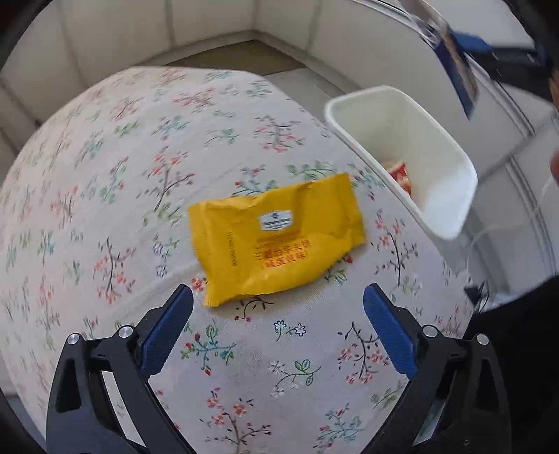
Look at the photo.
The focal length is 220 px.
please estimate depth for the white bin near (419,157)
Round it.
0.34 meters.
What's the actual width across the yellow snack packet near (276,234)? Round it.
That'd be about 0.07 meters.
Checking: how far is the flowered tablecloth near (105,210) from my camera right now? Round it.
Roughly 0.15 meters from the viewpoint.
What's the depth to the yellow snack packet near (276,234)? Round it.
Somewhere near 0.15 meters.
